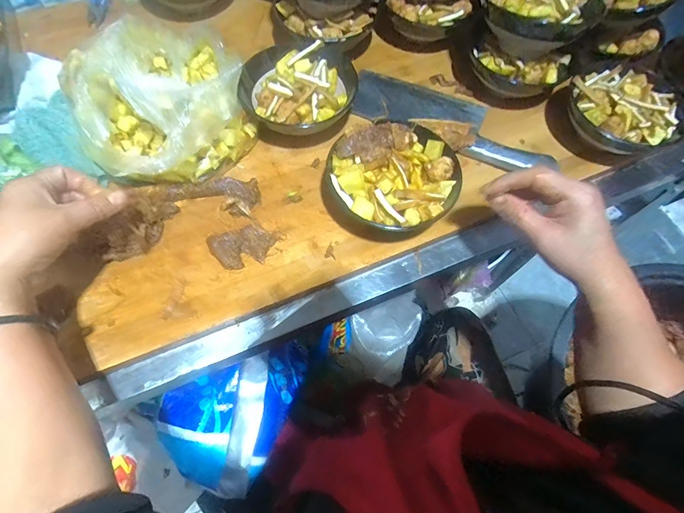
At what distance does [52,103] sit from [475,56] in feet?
1.640

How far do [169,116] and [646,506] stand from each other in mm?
441

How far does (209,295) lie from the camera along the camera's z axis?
0.370 m

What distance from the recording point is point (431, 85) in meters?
0.522

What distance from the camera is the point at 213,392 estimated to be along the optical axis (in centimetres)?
47.8

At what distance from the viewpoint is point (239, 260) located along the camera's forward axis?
1.252 feet

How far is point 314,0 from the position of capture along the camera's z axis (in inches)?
18.83

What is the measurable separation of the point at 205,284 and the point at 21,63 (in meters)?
0.354

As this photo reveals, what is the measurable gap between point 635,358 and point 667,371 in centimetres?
2.5

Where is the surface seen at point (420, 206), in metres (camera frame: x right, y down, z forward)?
(0.073, -0.046, 0.356)

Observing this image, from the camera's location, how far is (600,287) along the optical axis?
29.4cm

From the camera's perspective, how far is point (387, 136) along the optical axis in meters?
0.388

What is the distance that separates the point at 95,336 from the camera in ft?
1.158

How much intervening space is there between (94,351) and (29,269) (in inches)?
4.11

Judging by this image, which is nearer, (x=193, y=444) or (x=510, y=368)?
(x=193, y=444)

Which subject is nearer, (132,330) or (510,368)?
(132,330)

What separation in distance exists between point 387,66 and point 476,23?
133 mm

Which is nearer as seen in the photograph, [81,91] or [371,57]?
[81,91]

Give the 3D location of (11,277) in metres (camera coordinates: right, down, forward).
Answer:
(-0.221, 0.014, 0.263)

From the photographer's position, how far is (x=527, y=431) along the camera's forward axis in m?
0.238

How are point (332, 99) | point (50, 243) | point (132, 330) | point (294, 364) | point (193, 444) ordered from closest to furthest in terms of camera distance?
point (50, 243) < point (132, 330) < point (332, 99) < point (193, 444) < point (294, 364)

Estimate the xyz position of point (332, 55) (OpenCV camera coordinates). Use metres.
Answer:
(-0.011, -0.240, 0.465)

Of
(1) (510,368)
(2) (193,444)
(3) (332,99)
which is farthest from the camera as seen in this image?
(1) (510,368)
